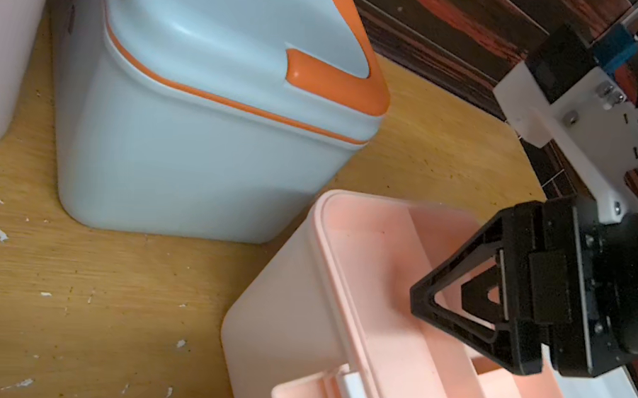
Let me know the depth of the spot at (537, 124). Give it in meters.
0.207 m
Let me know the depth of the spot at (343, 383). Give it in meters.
0.203 m
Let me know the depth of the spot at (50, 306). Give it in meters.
0.284 m
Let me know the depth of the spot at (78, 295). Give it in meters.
0.295 m
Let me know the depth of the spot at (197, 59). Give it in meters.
0.237 m
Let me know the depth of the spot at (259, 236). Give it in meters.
0.373 m
